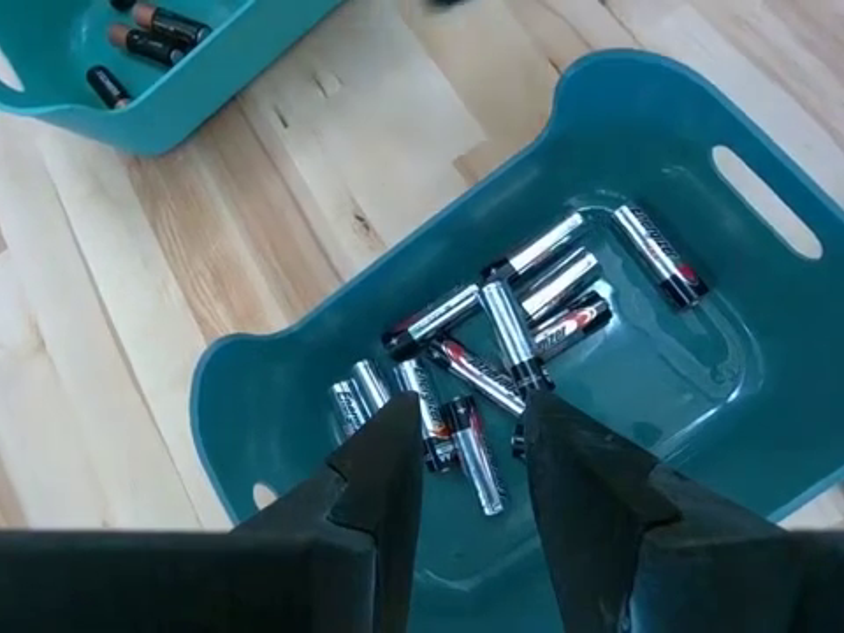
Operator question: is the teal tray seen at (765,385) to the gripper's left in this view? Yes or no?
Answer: no
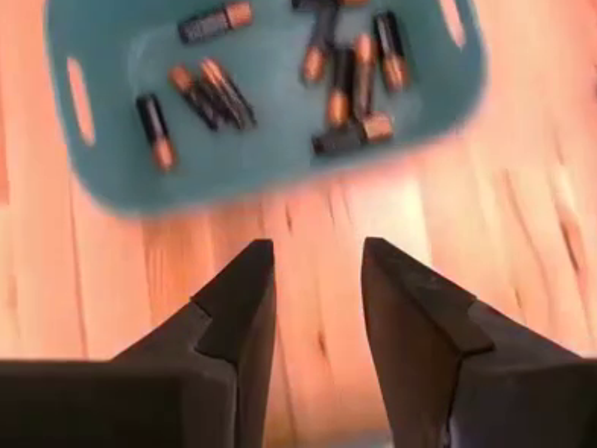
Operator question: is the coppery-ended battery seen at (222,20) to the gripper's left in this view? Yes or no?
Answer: yes
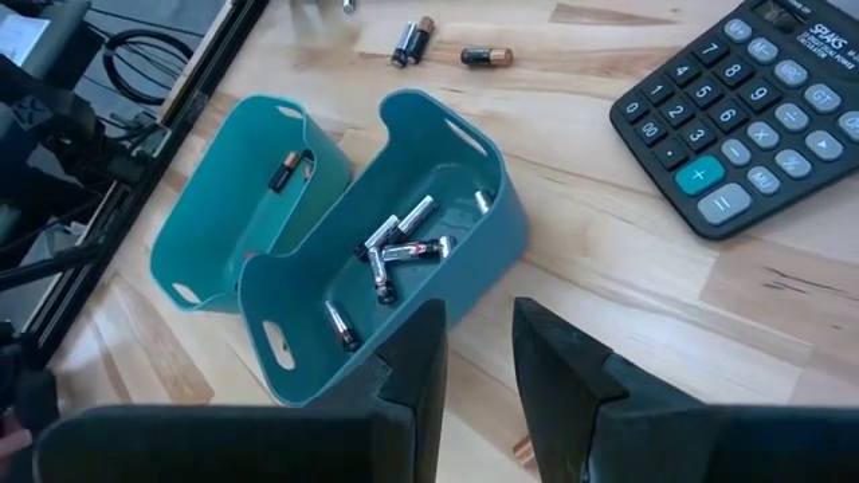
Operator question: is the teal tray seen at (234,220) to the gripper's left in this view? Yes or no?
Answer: yes
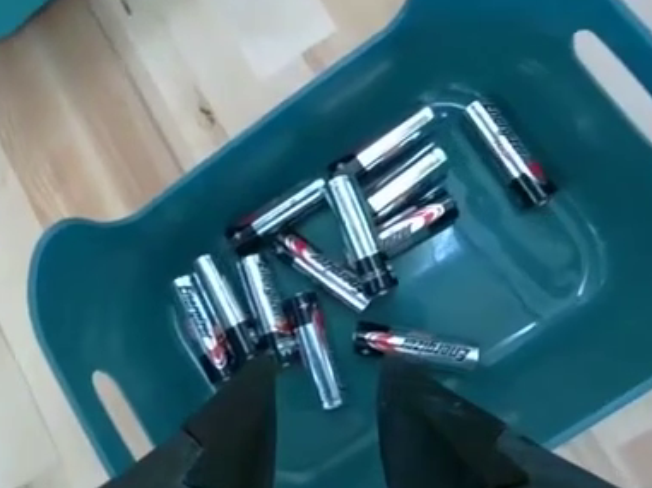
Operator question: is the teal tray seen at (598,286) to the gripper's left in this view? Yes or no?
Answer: no
